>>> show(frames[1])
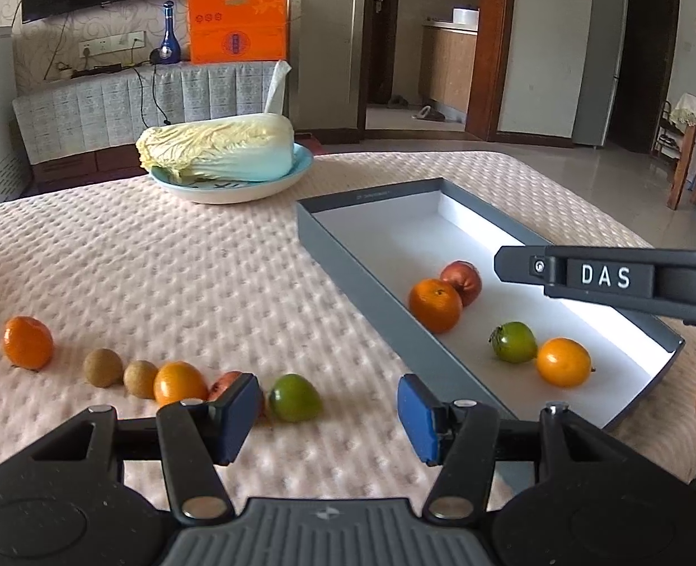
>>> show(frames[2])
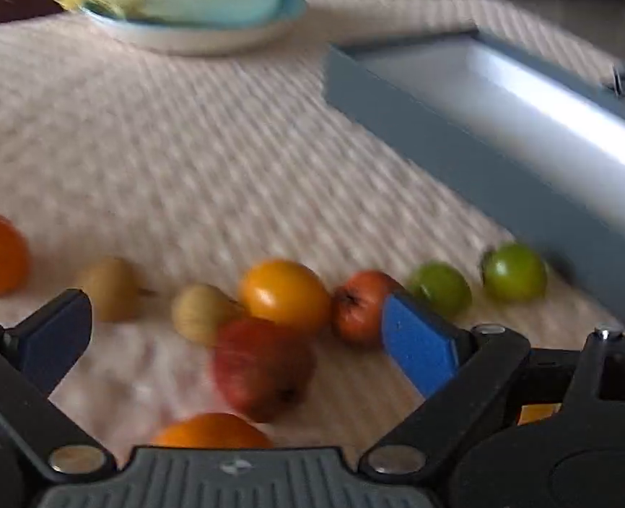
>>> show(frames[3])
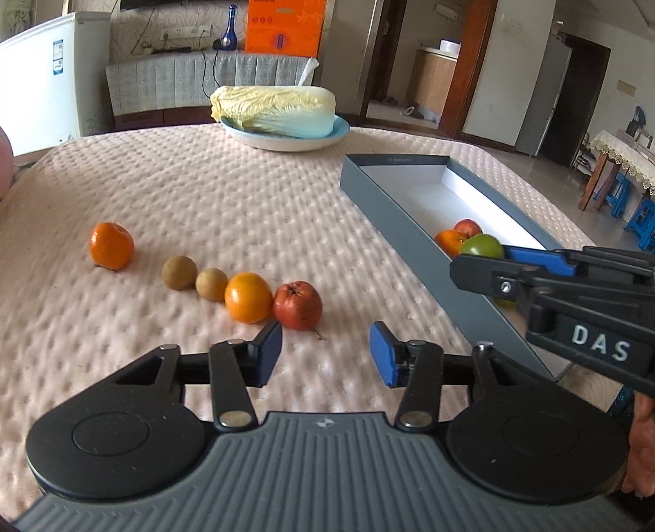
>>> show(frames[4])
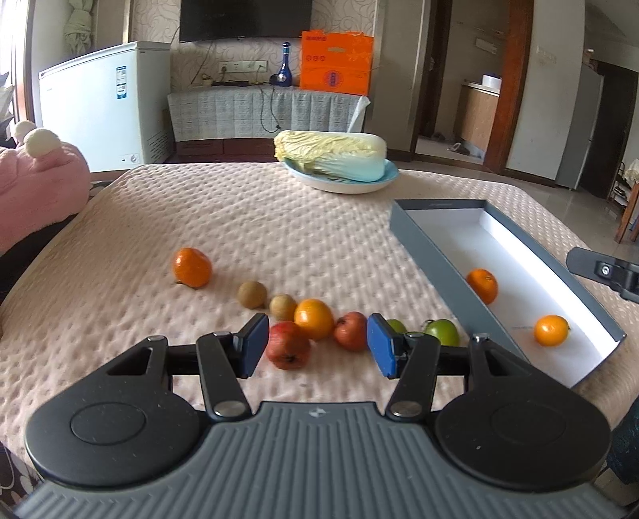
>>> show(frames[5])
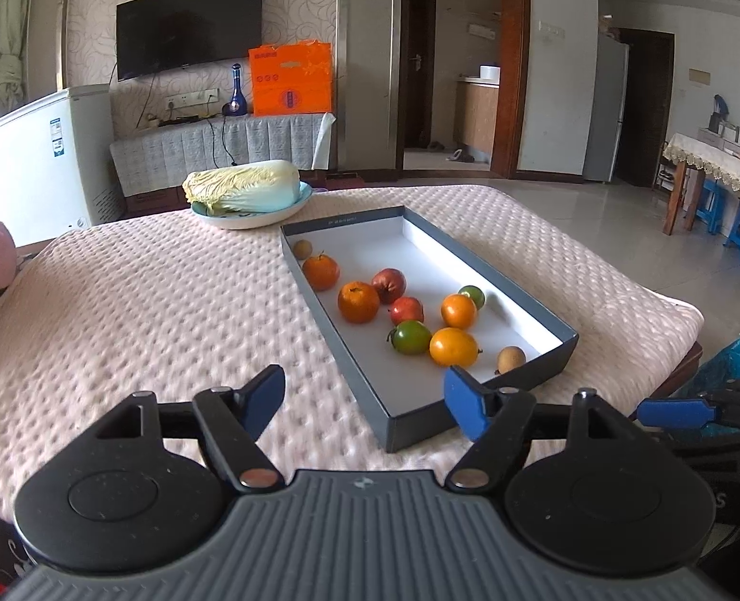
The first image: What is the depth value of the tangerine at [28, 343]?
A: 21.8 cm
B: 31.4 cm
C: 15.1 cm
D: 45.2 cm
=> A
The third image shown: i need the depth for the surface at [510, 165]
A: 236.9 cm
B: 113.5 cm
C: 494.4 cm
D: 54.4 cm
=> A
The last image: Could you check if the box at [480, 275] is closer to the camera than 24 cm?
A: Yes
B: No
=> B
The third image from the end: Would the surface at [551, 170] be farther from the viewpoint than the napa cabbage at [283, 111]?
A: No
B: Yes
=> B
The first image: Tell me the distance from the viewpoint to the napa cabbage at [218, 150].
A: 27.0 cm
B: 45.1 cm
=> B
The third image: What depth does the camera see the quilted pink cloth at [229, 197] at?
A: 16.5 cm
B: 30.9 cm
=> B
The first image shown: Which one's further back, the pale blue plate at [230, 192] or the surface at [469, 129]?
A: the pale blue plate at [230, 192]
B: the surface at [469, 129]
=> B
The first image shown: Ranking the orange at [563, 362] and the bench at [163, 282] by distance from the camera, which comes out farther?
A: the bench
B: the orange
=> A
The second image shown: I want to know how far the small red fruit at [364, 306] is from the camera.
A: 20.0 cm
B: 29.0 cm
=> A
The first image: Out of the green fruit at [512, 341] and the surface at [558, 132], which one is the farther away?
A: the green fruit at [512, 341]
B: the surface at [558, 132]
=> B
